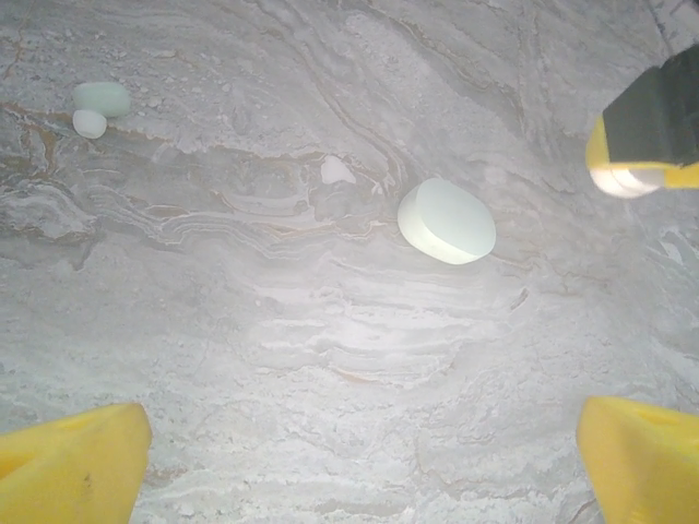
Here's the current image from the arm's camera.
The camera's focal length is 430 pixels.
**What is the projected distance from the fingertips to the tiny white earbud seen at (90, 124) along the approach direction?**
11.4cm

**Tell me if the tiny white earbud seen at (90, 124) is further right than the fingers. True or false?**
False

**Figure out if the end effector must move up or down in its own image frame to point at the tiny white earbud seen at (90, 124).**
Up

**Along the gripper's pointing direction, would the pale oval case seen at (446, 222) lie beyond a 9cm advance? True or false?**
True

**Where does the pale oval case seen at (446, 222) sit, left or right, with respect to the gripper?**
Right

